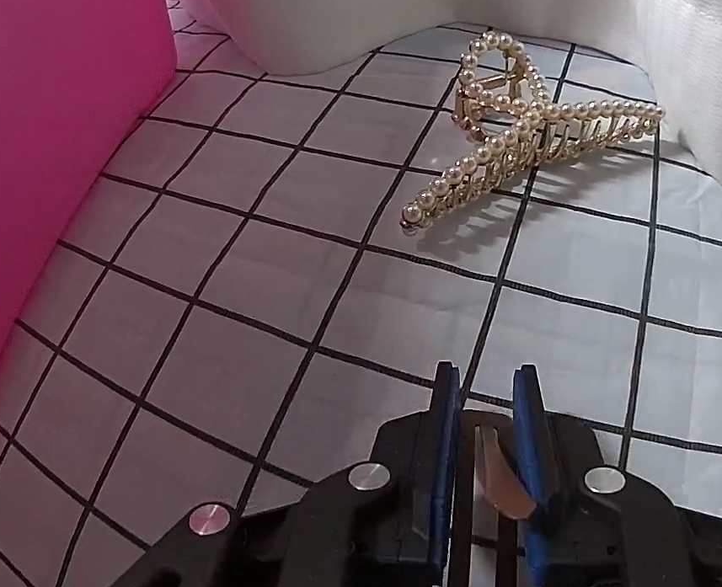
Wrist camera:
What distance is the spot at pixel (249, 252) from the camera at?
Its depth is about 18.0 cm.

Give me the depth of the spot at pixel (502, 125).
The spot at pixel (502, 125) sits about 17.9 cm away.

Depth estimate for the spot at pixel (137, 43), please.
Roughly 21.0 cm.

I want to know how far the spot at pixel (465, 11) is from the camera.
About 24.6 cm.

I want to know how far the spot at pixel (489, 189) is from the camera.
It's 17.6 cm away.

